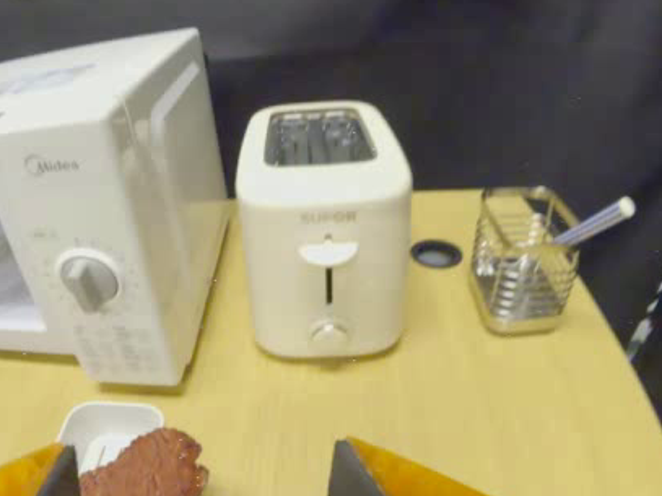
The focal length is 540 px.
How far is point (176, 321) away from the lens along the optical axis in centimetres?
36.8

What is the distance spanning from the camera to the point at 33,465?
0.356ft

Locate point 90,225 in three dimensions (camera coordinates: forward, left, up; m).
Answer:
(0.284, 0.141, 0.016)

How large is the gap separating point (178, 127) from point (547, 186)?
602mm

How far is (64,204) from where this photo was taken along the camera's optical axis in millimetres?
275

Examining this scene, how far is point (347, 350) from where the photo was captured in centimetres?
41.1

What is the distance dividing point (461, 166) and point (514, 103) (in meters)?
0.14

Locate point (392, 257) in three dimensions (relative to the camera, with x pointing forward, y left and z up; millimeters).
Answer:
(370, -45, -8)

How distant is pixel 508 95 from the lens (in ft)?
2.28

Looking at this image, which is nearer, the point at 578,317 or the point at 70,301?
the point at 70,301

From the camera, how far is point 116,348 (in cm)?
34.6

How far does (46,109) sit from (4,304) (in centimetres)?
26.1

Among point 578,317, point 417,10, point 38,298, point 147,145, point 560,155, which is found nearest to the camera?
point 147,145

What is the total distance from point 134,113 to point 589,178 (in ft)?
2.34

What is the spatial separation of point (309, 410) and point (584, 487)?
0.22m

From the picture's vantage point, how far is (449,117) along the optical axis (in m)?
0.72

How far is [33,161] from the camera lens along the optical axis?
0.26 m

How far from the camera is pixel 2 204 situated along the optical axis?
0.31m

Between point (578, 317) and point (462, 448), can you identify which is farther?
point (578, 317)

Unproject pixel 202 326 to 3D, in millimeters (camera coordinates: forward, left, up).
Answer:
(457, 114, -81)

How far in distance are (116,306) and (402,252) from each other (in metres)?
0.20

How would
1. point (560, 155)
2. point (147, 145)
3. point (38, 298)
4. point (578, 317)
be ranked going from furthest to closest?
point (560, 155) → point (578, 317) → point (38, 298) → point (147, 145)

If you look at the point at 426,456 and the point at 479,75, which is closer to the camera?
the point at 426,456
